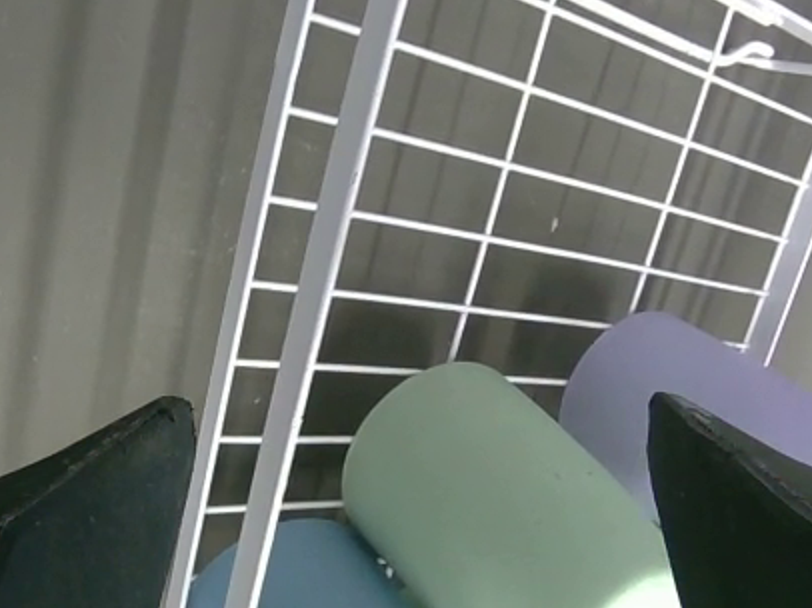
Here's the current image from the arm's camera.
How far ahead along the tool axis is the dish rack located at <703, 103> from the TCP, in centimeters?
23 centimeters
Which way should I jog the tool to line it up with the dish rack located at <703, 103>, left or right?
Right
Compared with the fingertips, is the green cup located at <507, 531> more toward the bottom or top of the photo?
Bottom
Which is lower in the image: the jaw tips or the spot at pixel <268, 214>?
The jaw tips
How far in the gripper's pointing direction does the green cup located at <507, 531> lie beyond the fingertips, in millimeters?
13 millimeters
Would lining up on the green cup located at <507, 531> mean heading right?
Yep
